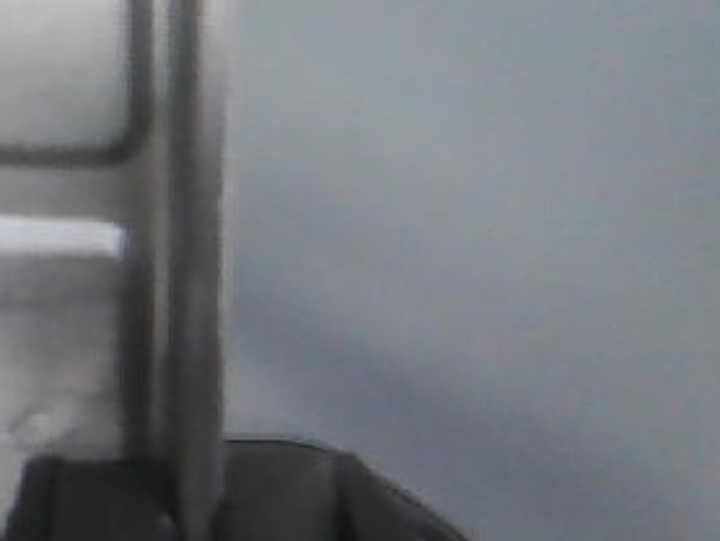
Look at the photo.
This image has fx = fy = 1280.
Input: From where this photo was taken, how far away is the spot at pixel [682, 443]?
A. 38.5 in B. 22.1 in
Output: A.
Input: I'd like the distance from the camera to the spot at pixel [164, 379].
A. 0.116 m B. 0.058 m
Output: A.
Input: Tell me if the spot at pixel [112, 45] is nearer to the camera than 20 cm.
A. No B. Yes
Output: B.
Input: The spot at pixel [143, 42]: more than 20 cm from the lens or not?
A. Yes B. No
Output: B.
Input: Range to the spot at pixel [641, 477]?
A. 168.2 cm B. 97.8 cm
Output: B.
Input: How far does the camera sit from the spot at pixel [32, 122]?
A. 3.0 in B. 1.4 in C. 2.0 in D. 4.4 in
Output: D.
